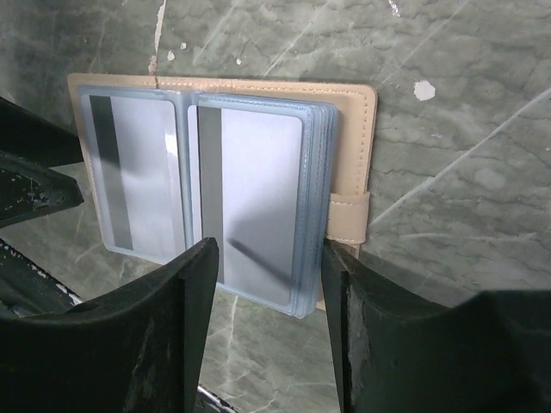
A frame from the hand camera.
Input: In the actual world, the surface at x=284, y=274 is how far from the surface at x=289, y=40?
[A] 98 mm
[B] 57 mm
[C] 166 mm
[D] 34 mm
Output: A
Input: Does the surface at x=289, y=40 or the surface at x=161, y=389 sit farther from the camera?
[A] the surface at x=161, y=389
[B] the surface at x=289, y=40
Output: B
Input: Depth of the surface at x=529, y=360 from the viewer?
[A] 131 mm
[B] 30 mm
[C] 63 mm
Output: B
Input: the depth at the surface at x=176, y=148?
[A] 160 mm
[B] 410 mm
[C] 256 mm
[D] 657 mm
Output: A
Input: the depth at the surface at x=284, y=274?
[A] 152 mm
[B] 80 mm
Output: A
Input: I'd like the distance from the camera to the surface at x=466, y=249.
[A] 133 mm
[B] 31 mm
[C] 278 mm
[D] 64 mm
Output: A
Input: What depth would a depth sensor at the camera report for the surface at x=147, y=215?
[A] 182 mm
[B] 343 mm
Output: A
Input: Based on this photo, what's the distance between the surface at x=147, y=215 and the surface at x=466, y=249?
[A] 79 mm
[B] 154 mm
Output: B
